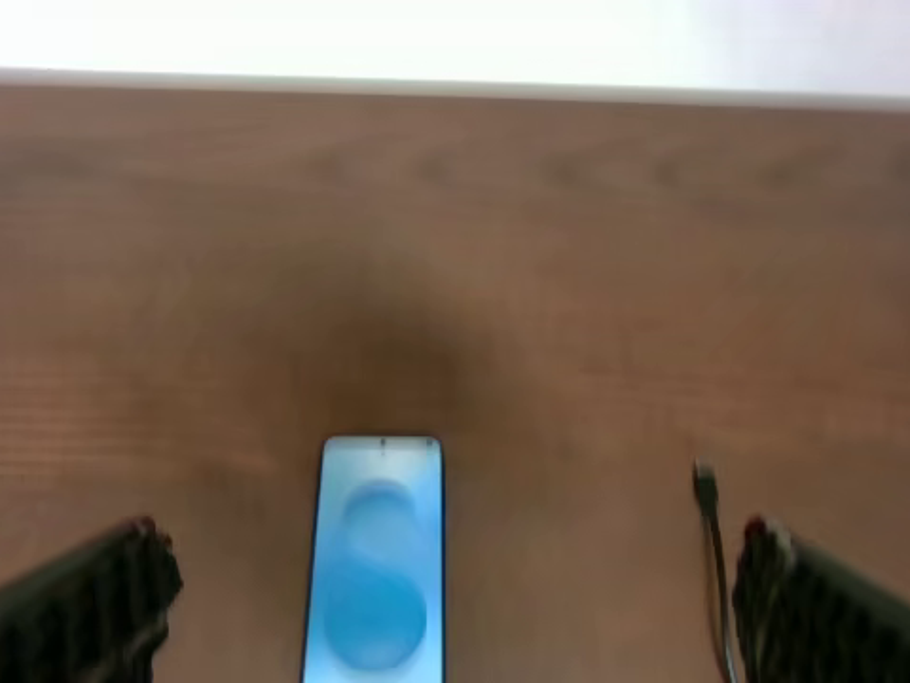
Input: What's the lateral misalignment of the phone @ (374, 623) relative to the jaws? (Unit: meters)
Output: Estimate: 0.046 meters left.
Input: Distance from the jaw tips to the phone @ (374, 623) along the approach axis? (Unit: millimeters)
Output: Roughly 157 millimeters.
